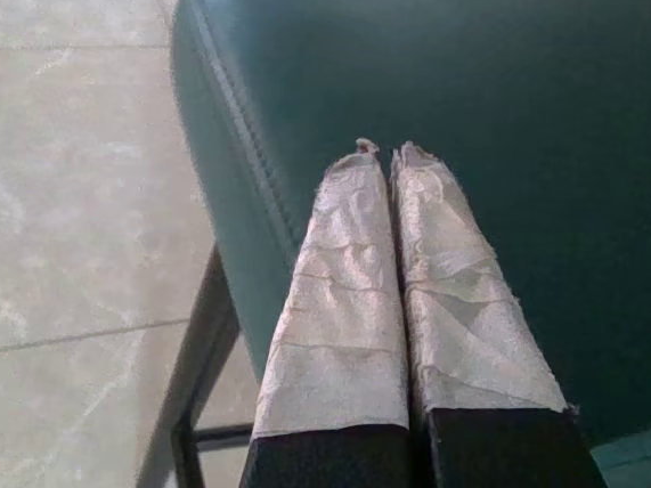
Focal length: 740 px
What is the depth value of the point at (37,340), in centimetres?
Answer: 86.6
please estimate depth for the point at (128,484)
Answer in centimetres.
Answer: 77.7
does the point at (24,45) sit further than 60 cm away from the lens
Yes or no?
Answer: Yes.
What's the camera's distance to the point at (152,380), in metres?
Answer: 0.864
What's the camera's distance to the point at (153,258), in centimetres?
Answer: 99.0
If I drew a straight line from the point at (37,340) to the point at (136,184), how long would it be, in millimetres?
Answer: 297
